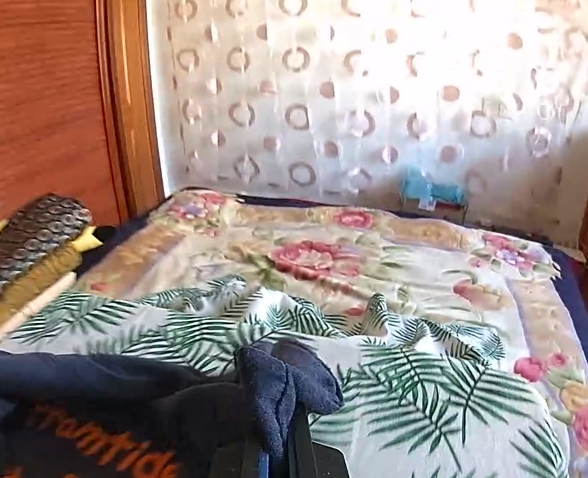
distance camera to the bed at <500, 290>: 0.89 meters
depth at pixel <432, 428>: 0.23 meters
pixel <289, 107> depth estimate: 1.91 meters
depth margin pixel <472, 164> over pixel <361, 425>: 1.49 meters
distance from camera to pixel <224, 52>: 1.89 meters
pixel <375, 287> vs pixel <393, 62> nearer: Pixel <375, 287>
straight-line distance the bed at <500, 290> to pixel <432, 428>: 0.79 meters
